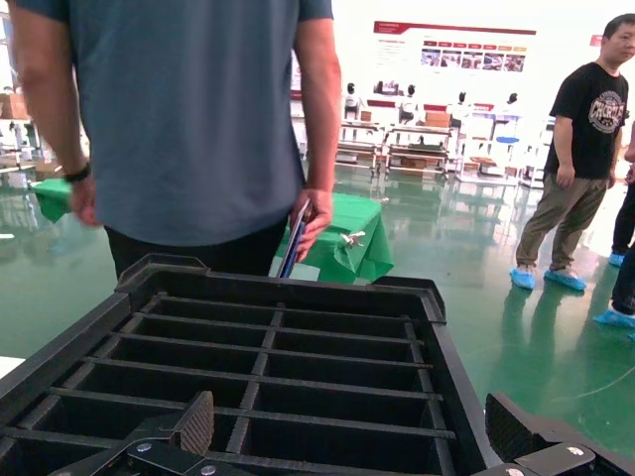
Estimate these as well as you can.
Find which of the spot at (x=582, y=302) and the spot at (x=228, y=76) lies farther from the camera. The spot at (x=582, y=302)
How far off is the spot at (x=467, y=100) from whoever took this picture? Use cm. About 562.8 cm
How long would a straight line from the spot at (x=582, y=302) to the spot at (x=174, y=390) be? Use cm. About 269.2 cm
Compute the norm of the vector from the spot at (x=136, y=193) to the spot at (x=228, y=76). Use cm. About 22.5 cm
